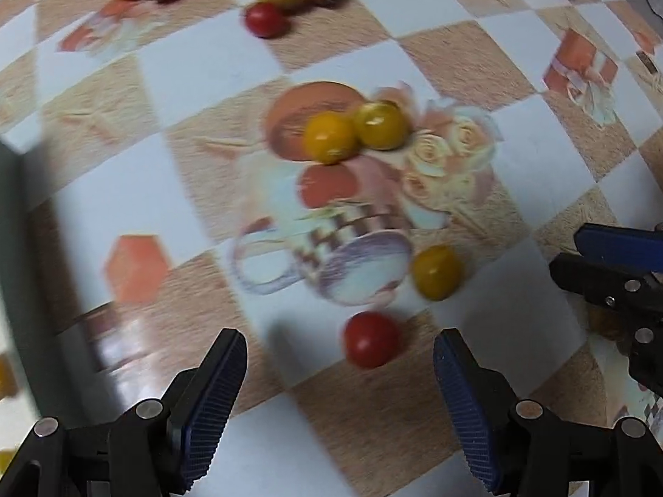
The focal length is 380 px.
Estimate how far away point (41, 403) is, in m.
0.09
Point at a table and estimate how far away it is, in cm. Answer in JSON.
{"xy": [458, 54], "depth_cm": 18.9}
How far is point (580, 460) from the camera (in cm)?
5.5
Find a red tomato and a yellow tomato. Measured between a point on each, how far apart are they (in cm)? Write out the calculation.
Red tomato: at (371, 340), depth ~ 13.0 cm
Yellow tomato: at (437, 271), depth ~ 13.6 cm
Gap in the image plane ~ 3.5 cm
Depth gap = 13.6 - 13.0 = 0.6 cm
Straight-line distance = sqrt(gap in the image plane**2 + depth gap**2) = sqrt(3.5**2 + 0.6**2) = 3.6 cm
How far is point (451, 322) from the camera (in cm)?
14.9
